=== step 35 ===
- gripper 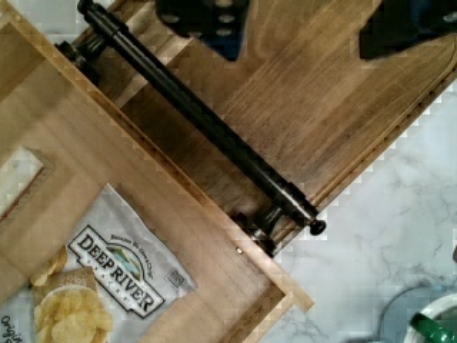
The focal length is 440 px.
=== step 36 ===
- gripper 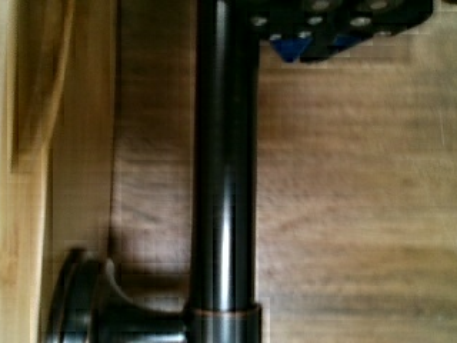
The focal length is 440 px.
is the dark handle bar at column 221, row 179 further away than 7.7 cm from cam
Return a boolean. True
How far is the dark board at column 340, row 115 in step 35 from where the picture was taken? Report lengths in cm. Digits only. 45.9
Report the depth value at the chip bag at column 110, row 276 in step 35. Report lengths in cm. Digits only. 39.8
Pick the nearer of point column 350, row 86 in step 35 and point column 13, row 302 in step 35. point column 13, row 302 in step 35
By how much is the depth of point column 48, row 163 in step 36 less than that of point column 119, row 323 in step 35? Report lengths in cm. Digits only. 28.2
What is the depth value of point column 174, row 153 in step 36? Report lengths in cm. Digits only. 20.9
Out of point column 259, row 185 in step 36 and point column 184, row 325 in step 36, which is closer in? point column 184, row 325 in step 36
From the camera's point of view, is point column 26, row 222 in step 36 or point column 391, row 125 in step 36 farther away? point column 391, row 125 in step 36
